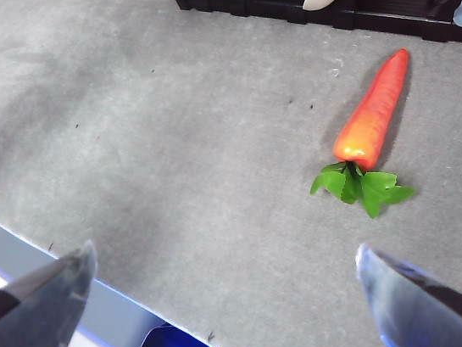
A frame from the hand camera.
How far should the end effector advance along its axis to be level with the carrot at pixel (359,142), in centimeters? 20.8 cm
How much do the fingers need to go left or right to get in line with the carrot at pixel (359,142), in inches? 4.5 in right
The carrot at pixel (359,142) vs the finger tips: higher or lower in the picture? higher
